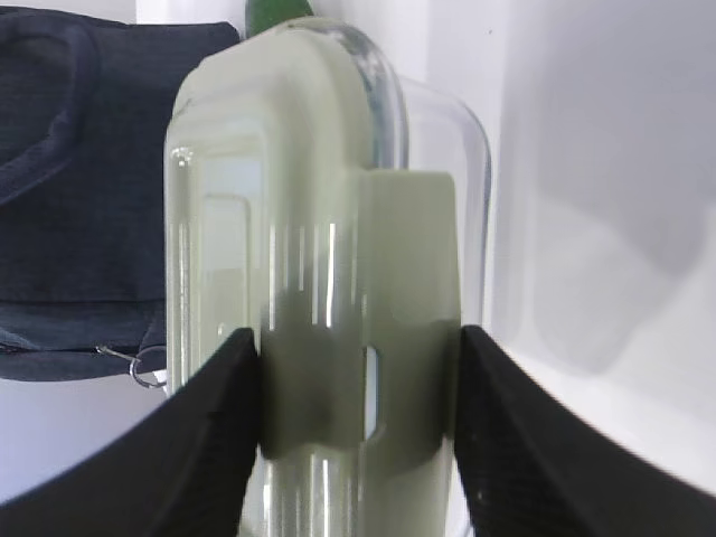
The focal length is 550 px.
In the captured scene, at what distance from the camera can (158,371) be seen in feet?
1.18

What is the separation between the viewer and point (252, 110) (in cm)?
10.8

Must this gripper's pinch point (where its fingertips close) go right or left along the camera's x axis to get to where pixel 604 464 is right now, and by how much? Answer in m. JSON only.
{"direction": "right", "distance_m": 0.032}

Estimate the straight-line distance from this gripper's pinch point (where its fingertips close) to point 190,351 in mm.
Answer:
52

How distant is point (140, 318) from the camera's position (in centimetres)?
31.3

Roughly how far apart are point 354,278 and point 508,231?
0.11 metres

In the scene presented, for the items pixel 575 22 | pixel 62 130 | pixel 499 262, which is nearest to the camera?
pixel 575 22

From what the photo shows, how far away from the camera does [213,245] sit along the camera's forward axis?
0.13m

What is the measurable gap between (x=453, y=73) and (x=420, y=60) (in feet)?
0.08

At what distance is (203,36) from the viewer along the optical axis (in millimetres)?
376

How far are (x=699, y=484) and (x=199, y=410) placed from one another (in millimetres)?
129

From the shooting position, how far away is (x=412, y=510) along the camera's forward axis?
10.7cm

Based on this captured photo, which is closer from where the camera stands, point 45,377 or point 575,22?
point 575,22

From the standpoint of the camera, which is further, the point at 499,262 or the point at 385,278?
the point at 499,262

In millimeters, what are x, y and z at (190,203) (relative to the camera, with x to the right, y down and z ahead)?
(-43, -11, 138)

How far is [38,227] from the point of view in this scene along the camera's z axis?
28.4 centimetres

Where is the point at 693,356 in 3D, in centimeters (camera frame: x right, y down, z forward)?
(8.4, 2.7, 14.0)

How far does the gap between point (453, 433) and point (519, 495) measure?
0.04 metres

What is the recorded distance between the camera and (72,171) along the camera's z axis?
0.951 feet

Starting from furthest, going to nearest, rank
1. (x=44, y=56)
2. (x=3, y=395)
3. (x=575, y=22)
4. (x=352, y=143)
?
(x=3, y=395), (x=44, y=56), (x=575, y=22), (x=352, y=143)

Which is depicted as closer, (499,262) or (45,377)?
(499,262)

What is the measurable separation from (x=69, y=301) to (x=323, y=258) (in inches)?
9.82

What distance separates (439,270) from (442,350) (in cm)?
1.6

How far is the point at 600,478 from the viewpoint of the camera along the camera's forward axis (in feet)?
0.22

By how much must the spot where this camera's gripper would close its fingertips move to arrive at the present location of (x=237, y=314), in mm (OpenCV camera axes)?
(-26, -10, 2)

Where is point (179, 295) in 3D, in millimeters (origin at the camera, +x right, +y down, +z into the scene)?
(-49, 13, 151)

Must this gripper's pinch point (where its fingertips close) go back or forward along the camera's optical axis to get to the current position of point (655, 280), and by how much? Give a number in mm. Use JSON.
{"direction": "forward", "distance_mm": 26}
